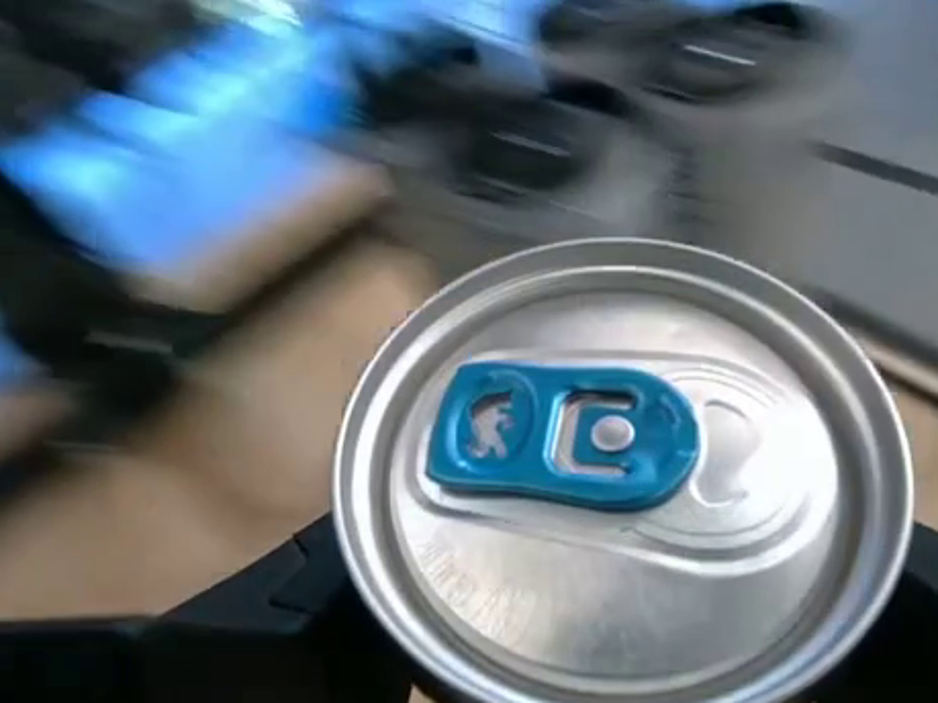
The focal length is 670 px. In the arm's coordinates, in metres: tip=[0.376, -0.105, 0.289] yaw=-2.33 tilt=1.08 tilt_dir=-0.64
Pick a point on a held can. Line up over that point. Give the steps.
Held can: pixel (618, 481)
Going straight down, the gripper lands at: (614, 480)
Error right in the picture ≈ 0.003 m
Error up in the picture ≈ -0.019 m
Picture right, in the arm's axes = (cos(yaw), sin(yaw)) = (cos(-2.33), sin(-2.33)) = (-0.688, -0.725)
Picture up, in the arm's axes = (-sin(yaw), cos(yaw)) = (0.725, -0.688)
Move = error right · picture right + error up · picture up = 0.003 · (-0.688, -0.725) + (-0.019) · (0.725, -0.688) = (-0.016, 0.011) m
Goal = tip + move = (0.376, -0.105) + (-0.016, 0.011) = (0.360, -0.094) m
Distance to move = √((-0.016)² + 0.011²) = 0.019 m
Already lined up (within 0.02 m)? 0.019 < 0.02, so yes
